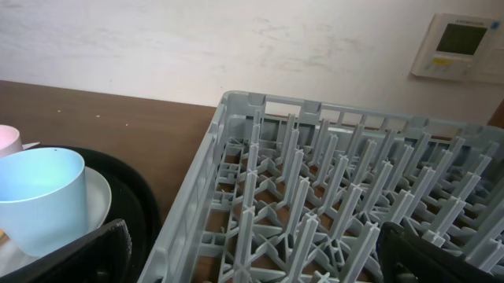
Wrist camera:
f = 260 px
> Which vertical line of a 3x3 composition grid lies closer to the plate at 14,259: left or right? Format: JSON
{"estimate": "left"}
> Would a small leftward step of the gripper, as seen by the wrist camera, shrink its side-to-side gap to the blue cup at 42,178? Format: JSON
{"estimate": "yes"}
